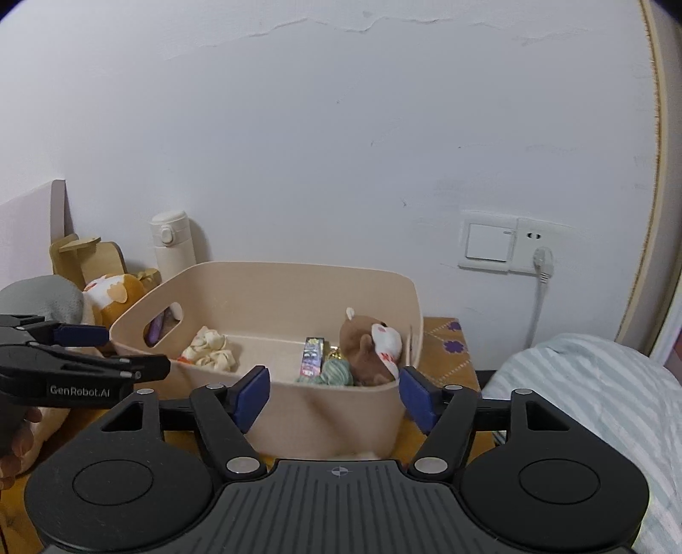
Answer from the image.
Which sits closer to the camera, the surface at <68, 344> or the surface at <559, 340>, in this frame?
The surface at <68, 344>
Which sits closer to the camera, the surface at <412, 67> or the surface at <122, 238>, in this frame?
The surface at <412, 67>
Which sits closer to the camera, the surface at <427, 115> or the surface at <512, 281>, in this frame?
The surface at <427, 115>
Quick one: depth of the surface at <579, 192> in centimetres?
37.8 centimeters
Please give distance of the surface at <68, 344> from the surface at <427, 115>. Give it in centimetres.
48.4 centimeters
What is the direct line distance between the surface at <579, 192> and the surface at <122, 238> in centimetres?
82.9 centimeters
I want to know how far the surface at <559, 340> is from the surface at <512, 281>. Give it in centimetres.
12.6 centimeters
